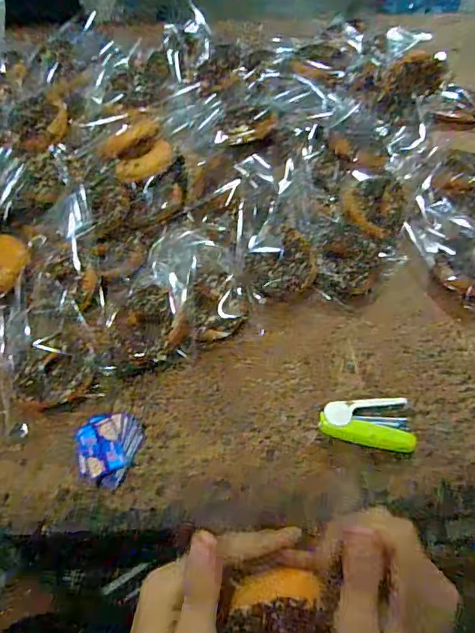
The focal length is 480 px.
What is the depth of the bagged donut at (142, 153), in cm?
62.7
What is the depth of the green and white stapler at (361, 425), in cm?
44.9
